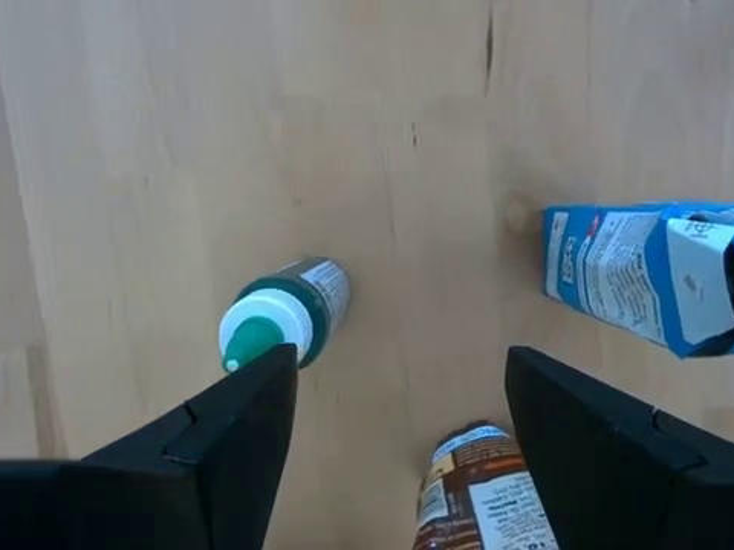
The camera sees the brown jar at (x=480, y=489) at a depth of 7.8 inches.
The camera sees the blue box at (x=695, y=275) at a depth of 4.2 inches.
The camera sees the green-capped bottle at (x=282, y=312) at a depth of 5.9 inches.
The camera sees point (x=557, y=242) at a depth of 7.9 inches.
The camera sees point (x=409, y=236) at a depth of 9.4 inches.
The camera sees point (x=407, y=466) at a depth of 9.9 inches.
